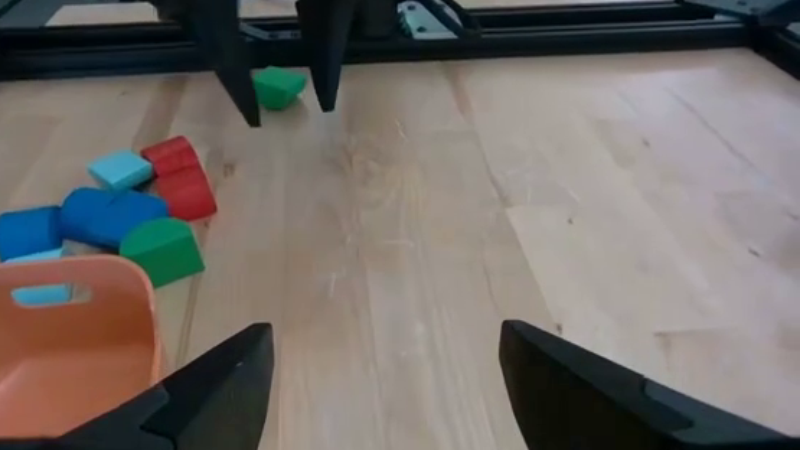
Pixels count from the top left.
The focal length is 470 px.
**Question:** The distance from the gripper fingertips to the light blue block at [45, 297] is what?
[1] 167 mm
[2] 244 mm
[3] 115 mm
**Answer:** 1

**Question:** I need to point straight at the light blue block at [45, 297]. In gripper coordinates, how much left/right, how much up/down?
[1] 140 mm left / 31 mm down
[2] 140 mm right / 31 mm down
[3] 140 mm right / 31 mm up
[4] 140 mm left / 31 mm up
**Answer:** 1

